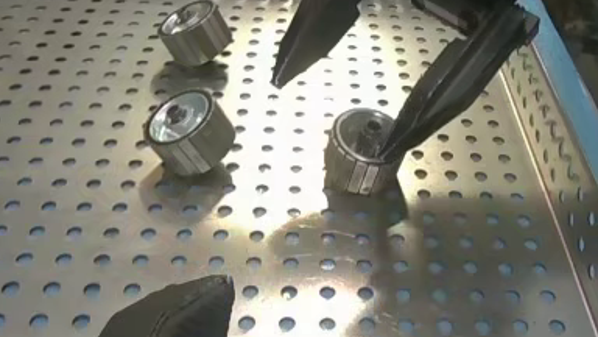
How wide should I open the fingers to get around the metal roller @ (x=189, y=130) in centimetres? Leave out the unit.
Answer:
3.3
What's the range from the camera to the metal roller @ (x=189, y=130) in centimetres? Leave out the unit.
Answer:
26.2
